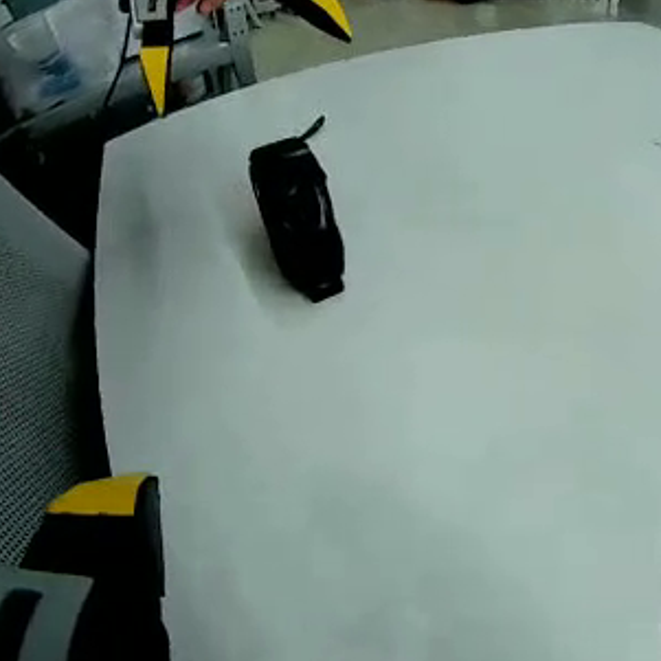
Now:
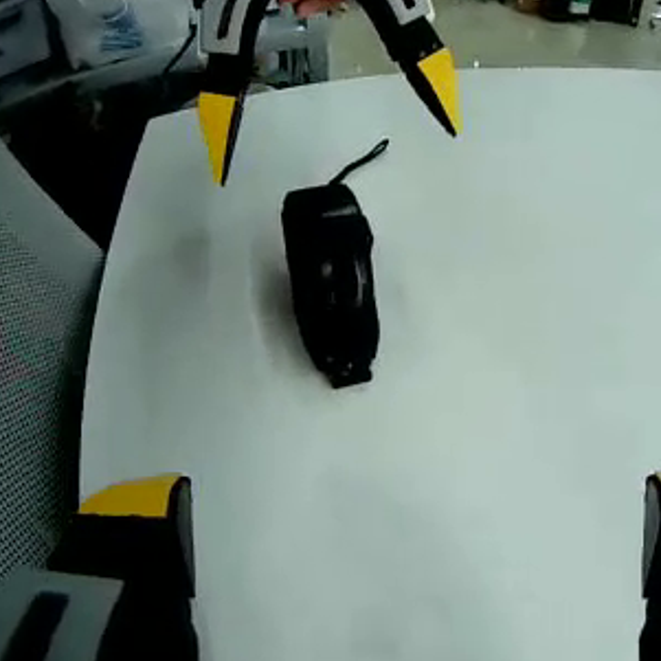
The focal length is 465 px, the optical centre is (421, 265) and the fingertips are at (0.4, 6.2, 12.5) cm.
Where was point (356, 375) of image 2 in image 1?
[330, 288]
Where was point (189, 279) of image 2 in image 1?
[172, 252]
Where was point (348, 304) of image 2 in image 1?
[313, 226]
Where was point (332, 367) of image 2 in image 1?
[308, 286]
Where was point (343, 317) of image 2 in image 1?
[311, 238]
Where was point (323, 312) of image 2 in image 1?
[294, 238]
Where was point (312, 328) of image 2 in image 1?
[288, 254]
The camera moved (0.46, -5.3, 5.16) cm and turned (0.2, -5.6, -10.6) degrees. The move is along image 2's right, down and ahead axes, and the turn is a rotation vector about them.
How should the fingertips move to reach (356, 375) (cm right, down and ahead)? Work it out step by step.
Match in image 1: (330, 288)
Lens distortion: small
Without the rotation = (330, 288) rotated by (-0.2, 5.6, 10.6) degrees = (373, 277)
Disparity in y = 277 − 375 = -98 px
Pixels from centre = 277 − 265 = 12 px
Depth = (focal length × move down − pixels from centre × move ahead) / disparity = (465 × (-5.3) − 12 × 5.16) / (-98) = (-2464.5 − 61.92) / (-98) = -2526.42 / (-98) = 25.8 cm
Right of the camera ≈ -3.7 cm
Down from the camera ≈ 6.3 cm
Offset = (right, down, depth) − fingertips = (-3.7, 6.3, 25.8) − (0.4, 6.2, 12.5) = (-4.1, 0.1, 13.3) cm
Between the fingers? no
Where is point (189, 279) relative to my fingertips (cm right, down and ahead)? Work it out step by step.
Match in image 1: (172, 252)
Lens distortion: too large to triangulate
Estimated depth ≈ 31.0 cm
Right of the camera ≈ -16.9 cm
Down from the camera ≈ 1.1 cm
Offset = (right, down, depth) − fingertips = (-16.9, 1.1, 31.0) − (0.4, 6.2, 12.5) = (-17.3, -5.1, 18.5) cm
Between the fingers? no
